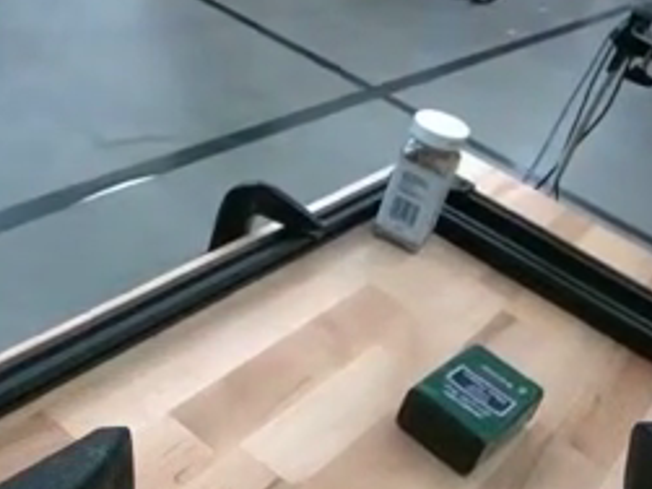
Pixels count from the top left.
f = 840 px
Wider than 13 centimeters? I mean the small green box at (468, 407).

no

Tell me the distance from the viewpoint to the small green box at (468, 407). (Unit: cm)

Around 51.3 centimeters.

